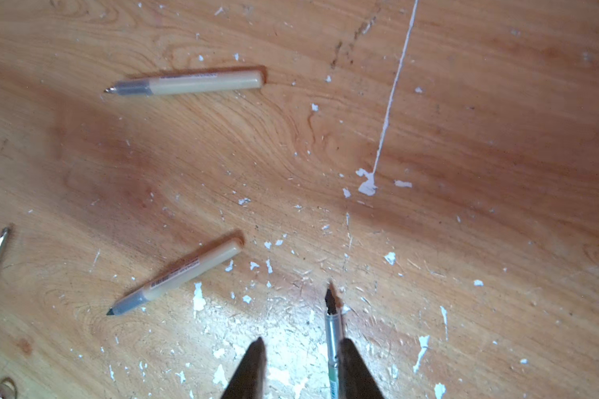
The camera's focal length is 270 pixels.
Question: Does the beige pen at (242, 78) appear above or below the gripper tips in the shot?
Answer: above

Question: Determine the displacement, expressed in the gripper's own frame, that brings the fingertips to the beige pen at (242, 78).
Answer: left 3.6 centimeters, up 7.6 centimeters, forward 12.8 centimeters

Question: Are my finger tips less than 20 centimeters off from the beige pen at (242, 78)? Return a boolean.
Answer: true

